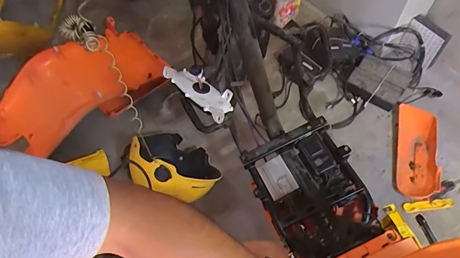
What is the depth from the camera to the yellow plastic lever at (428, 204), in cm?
97.1
